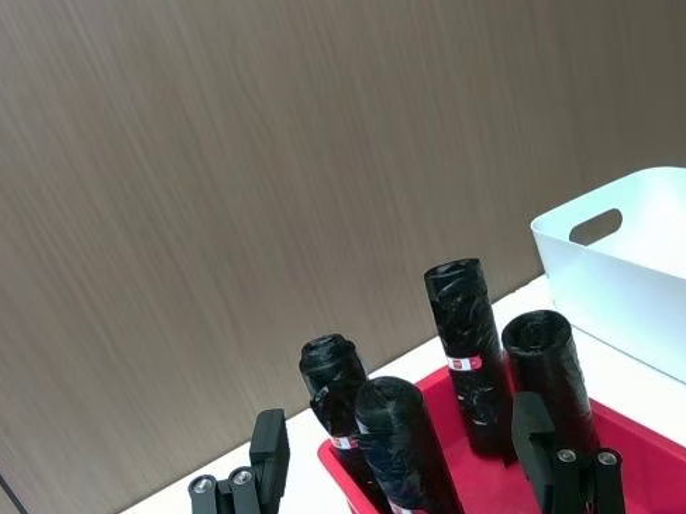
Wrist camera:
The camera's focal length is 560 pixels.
Input: camera to the spot at column 450, row 199 distance pls
Output: Close to 62.7 centimetres.
Input: Work out which of the spot at column 578, row 259 and the spot at column 466, row 47 is closer to the camera.
Output: The spot at column 578, row 259.
Input: What's the 3D distance the spot at column 100, row 320 to the spot at column 493, row 323?
Output: Looks like 34.3 centimetres.
Input: Relative to the camera, is the spot at column 493, row 323 nearer than the spot at column 403, row 266? True or false?
Output: True.
Input: i need the depth for the spot at column 11, row 173
Output: It's 46.6 centimetres away.
Input: What's the straight distance from the spot at column 11, row 173 over to the spot at column 466, row 47?
Output: ~45.8 centimetres
Input: what's the real distance the spot at column 578, row 259 to the spot at column 403, row 266
Output: The distance is about 18.9 centimetres.
